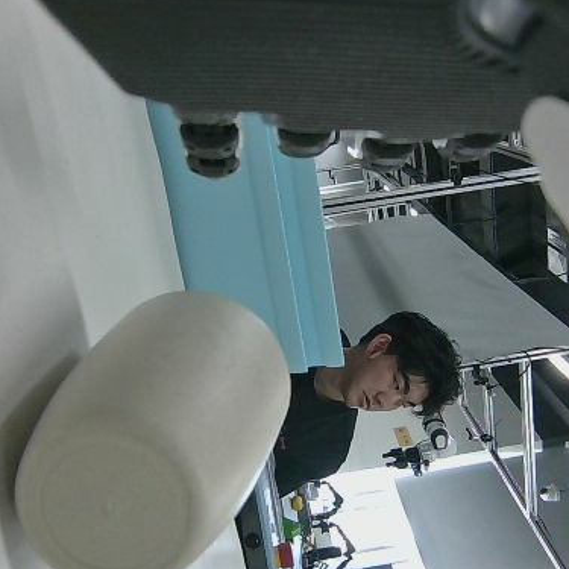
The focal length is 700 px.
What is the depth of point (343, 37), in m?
0.081
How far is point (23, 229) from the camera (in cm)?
24.0
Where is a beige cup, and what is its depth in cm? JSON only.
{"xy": [150, 445], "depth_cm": 19.3}
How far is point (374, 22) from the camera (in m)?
0.078
